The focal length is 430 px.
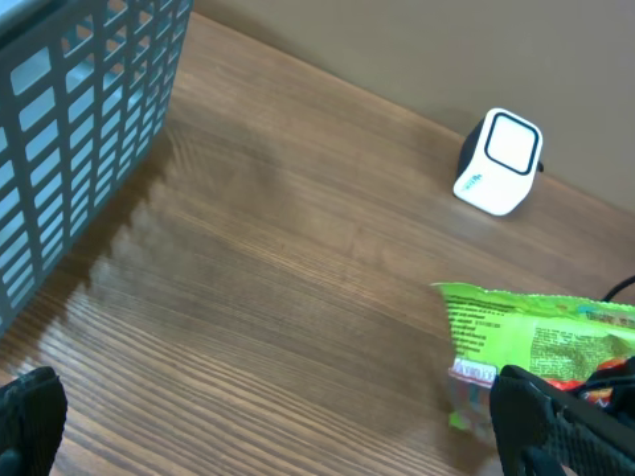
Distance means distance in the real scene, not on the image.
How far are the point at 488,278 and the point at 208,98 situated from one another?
0.433 metres

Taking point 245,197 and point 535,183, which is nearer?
point 245,197

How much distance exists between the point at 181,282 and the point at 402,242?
27.4 centimetres

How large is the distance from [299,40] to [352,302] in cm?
43.2

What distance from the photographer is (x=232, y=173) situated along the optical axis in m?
0.507

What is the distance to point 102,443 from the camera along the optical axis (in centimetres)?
31.3

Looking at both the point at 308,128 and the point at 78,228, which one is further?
the point at 308,128

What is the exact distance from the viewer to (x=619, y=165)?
2.321ft

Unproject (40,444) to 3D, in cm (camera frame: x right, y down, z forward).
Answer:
(-5.6, 4.2, 8.2)

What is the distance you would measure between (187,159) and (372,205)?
9.35 inches

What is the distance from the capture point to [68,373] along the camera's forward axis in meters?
0.330

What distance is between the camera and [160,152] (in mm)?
486

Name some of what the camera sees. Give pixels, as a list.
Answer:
- bag (543,329)

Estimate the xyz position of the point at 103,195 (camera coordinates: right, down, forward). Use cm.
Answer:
(-19.5, -3.9, 37.5)

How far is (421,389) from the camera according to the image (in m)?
0.439

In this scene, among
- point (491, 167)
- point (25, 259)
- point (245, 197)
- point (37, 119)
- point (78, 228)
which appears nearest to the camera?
point (37, 119)

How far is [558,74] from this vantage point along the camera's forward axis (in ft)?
2.045

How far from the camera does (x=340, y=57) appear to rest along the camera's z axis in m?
0.674
